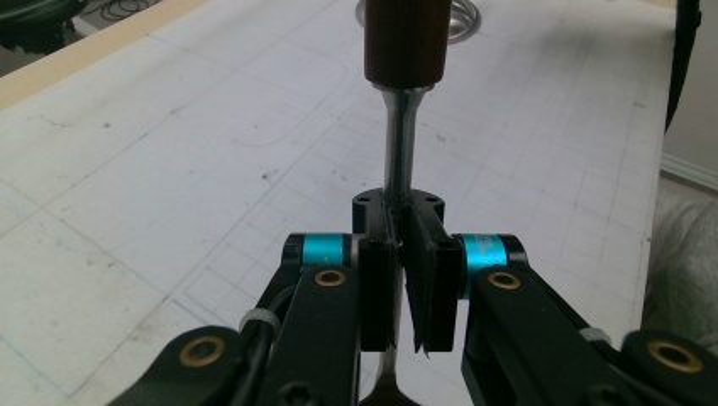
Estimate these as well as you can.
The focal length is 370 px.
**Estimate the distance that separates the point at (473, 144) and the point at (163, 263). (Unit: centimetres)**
It comes to 24.6 centimetres.

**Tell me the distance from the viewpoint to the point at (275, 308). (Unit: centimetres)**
Approximately 6.9 centimetres.

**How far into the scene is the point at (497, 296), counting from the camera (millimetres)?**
The camera is 66 millimetres from the point at (497, 296).

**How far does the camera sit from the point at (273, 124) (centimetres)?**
31.5 centimetres.

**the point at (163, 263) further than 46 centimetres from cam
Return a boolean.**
False

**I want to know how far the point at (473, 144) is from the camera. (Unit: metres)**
Approximately 0.305 metres.

